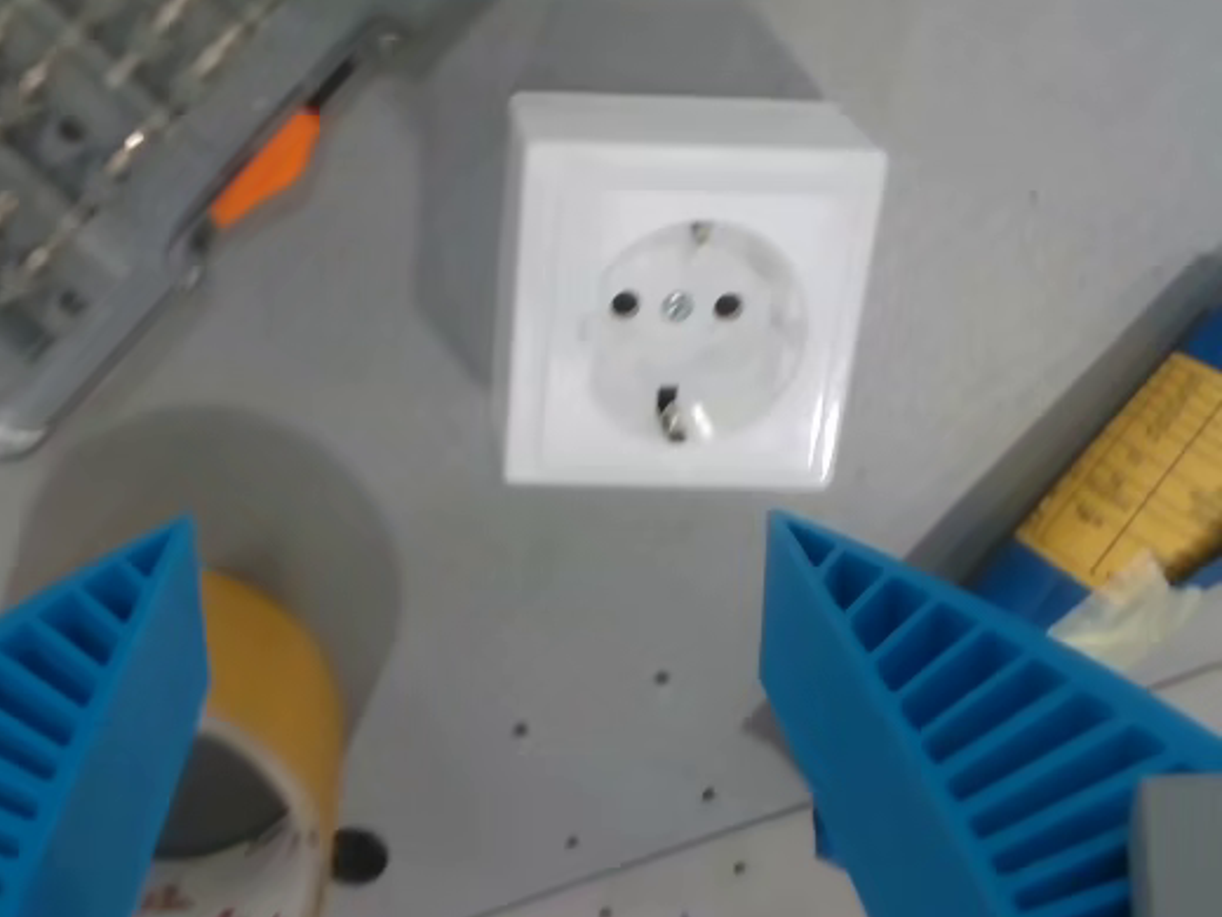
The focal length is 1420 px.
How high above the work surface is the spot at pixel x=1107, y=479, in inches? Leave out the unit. 0.8
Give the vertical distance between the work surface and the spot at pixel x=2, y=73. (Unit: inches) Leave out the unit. 0.6
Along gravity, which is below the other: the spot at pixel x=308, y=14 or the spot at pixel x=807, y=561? spot at pixel x=308, y=14
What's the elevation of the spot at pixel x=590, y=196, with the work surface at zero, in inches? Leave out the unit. 1.9
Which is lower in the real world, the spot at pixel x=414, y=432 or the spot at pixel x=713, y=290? spot at pixel x=414, y=432
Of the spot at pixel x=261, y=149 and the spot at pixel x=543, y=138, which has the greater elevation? spot at pixel x=543, y=138
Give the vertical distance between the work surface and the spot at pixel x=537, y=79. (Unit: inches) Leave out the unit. 0.0
